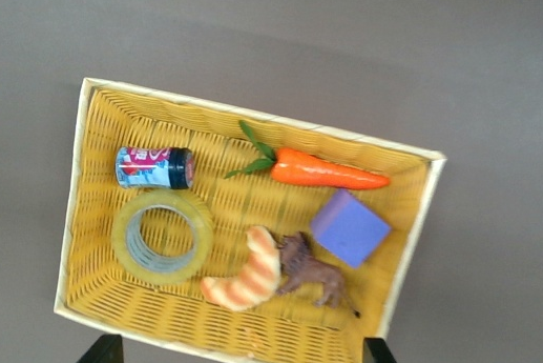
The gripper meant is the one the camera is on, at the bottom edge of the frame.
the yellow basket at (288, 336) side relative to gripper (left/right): right
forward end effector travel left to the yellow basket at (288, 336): 13.3 inches
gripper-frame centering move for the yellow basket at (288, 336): 1.3 inches right / 6.1 inches down
